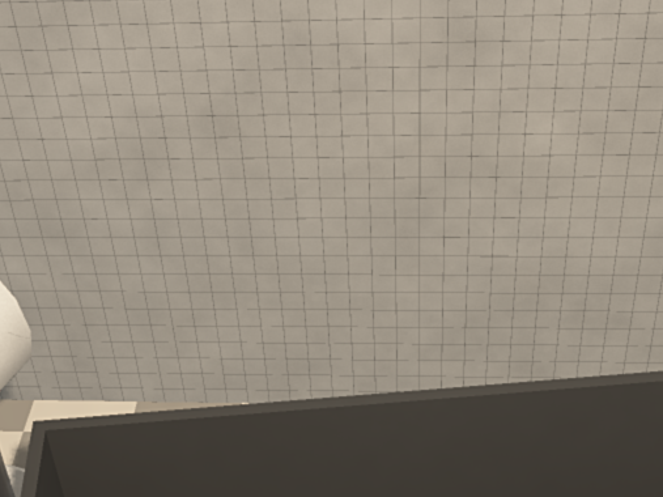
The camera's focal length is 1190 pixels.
For the log: distance between the surface at (547, 139) and the surface at (646, 179) in centimetres? Digits only.
6.9

What depth would a depth sensor at the camera report for the surface at (646, 179) in centimetres? Digits only.
74.1

Which of the surface at (204, 246) or the surface at (591, 43) is the shorter distance from the camera?
surface at (591, 43)

Looking at this photo, is the surface at (547, 139) farther from the camera than the surface at (71, 458)? Return a boolean.
true

Estimate the real-world distance between the surface at (204, 246) and the surface at (641, 300). (Unit: centimetres) Digits only.
29.4

The surface at (641, 300) — depth in centimetres? Digits only.
80.1

